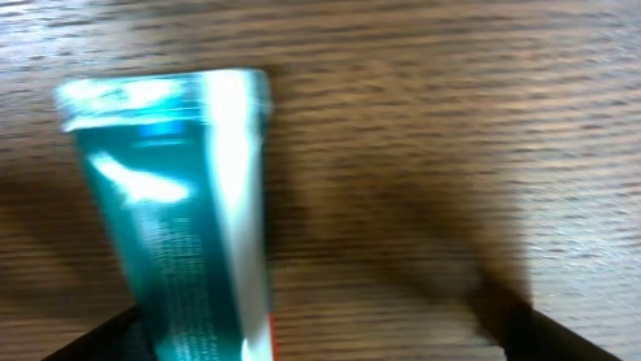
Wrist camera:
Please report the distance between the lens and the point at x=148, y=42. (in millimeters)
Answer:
Looks like 73 mm.
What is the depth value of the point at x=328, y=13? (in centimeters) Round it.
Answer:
I'd estimate 7 cm.
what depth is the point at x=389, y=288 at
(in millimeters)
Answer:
Depth: 92 mm.
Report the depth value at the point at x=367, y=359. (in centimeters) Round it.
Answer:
Approximately 10 cm.
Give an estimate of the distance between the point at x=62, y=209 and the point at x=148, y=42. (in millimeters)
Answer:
They're about 41 mm apart.
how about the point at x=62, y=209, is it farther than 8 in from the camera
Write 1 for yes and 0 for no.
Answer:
0
